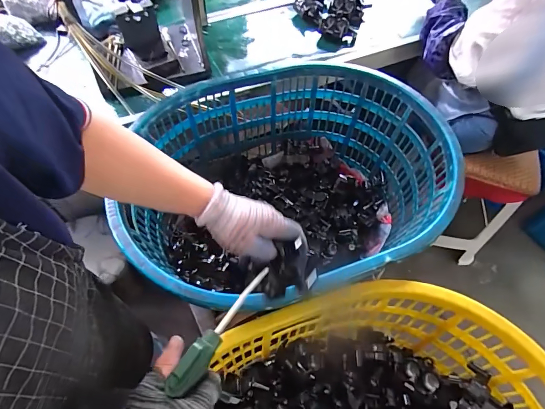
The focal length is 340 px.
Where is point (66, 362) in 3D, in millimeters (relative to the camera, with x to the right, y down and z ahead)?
(-159, 121, 261)

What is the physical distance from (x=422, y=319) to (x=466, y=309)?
0.277ft

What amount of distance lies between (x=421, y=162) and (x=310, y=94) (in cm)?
30.2

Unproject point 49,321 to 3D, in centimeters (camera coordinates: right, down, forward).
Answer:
(-15.2, 7.9, 23.1)

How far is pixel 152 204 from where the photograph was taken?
0.403 m

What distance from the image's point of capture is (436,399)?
0.549 metres

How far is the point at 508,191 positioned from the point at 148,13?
112.5 cm

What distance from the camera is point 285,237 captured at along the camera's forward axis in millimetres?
414

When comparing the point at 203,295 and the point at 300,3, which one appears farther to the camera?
the point at 300,3

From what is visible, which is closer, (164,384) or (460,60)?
(164,384)

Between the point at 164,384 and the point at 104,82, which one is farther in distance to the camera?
the point at 104,82

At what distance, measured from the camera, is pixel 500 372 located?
545 mm

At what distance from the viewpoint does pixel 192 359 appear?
31.0 centimetres

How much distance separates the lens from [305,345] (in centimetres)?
59.3

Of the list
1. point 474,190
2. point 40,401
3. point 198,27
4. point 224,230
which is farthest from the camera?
point 474,190

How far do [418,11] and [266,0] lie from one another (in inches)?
19.66

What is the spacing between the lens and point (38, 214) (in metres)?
0.226

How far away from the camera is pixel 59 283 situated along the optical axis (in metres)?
0.246

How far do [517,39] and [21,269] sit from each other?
0.983m

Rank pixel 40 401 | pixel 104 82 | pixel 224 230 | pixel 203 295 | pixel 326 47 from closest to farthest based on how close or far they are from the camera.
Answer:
pixel 40 401
pixel 224 230
pixel 203 295
pixel 104 82
pixel 326 47

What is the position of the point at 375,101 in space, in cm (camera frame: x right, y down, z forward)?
(23.8, -24.0, 79.4)

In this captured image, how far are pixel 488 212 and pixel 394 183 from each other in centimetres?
61.0

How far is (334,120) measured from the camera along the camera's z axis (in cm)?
86.7
